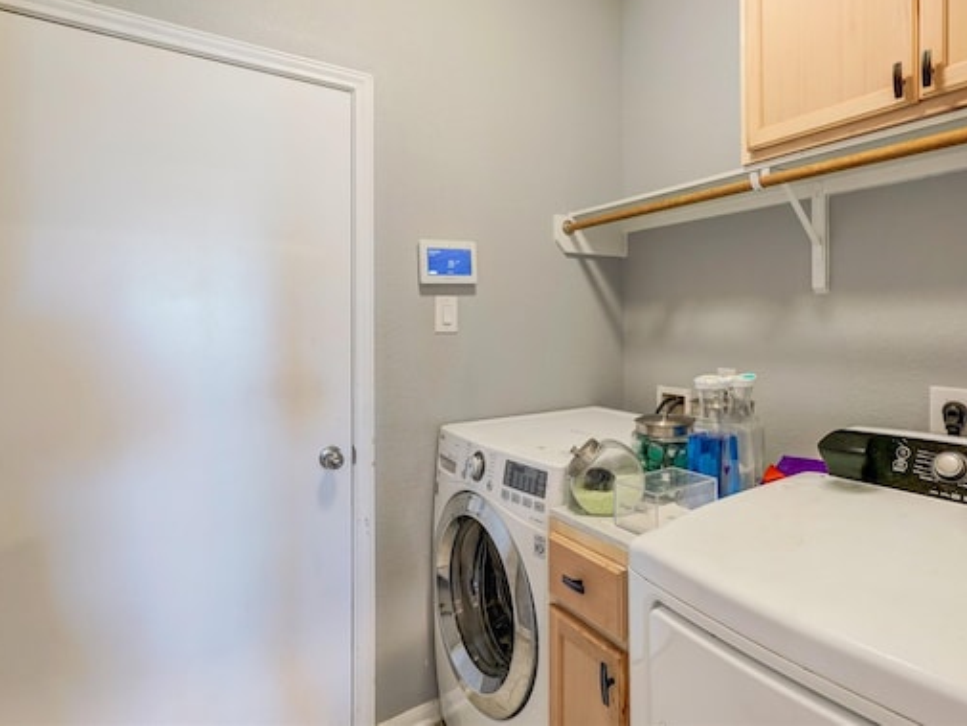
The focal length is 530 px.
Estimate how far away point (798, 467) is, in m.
1.369
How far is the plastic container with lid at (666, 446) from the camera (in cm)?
131.4
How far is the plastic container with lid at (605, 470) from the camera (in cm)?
121.4
